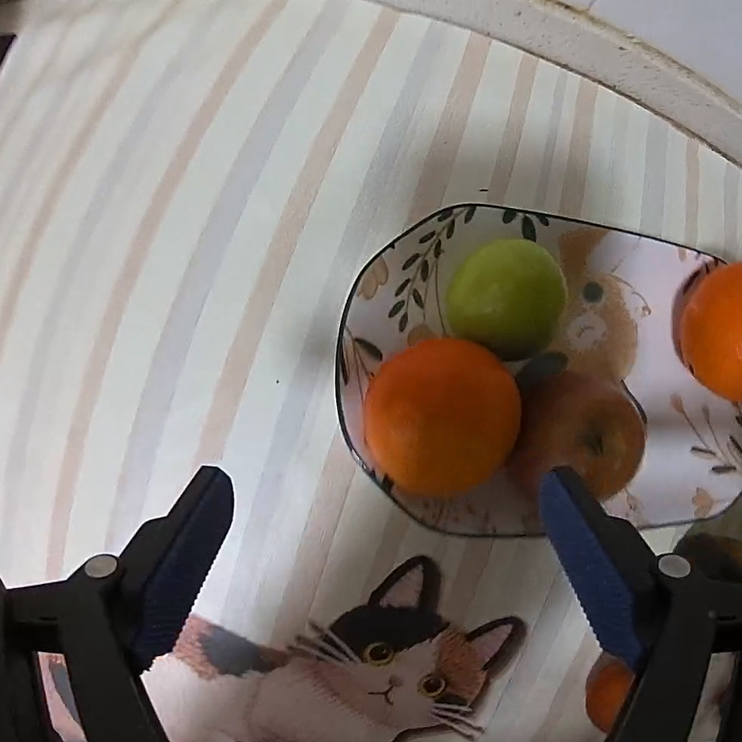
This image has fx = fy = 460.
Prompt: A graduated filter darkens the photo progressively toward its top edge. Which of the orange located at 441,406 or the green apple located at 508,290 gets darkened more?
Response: the green apple

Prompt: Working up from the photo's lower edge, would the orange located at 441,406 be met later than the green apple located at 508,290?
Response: no

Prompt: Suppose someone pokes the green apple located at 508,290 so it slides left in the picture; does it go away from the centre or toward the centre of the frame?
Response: toward the centre

